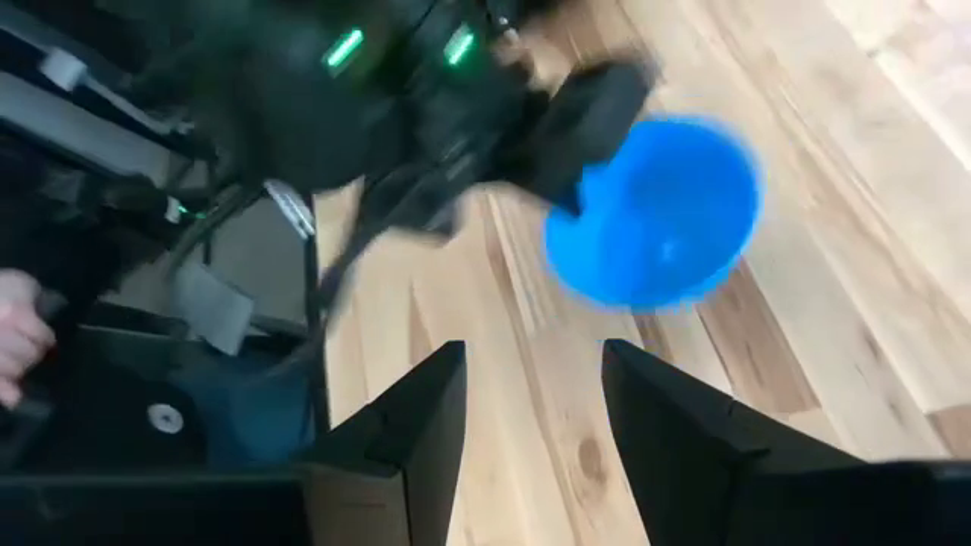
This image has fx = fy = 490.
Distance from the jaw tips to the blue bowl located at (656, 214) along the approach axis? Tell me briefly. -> 0.214 m forward.
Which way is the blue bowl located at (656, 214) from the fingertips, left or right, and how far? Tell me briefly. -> Something like 0.091 m to the right.
